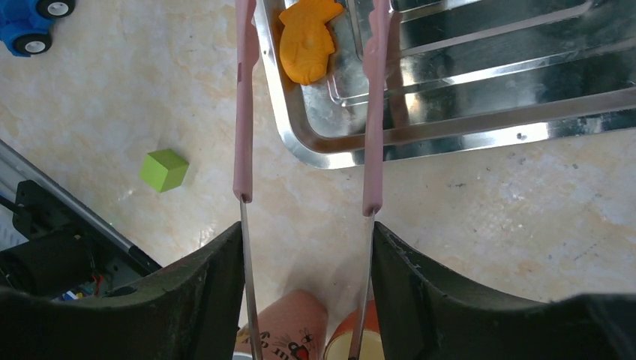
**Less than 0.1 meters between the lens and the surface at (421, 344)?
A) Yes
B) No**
A

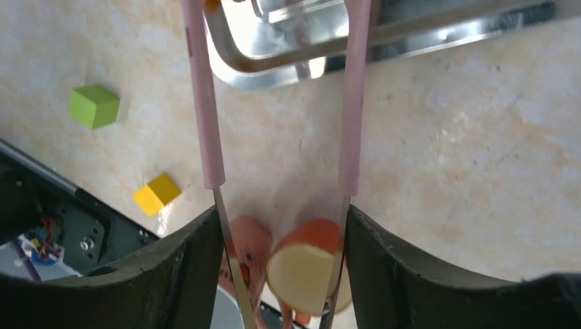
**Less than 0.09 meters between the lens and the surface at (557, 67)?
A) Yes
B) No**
B

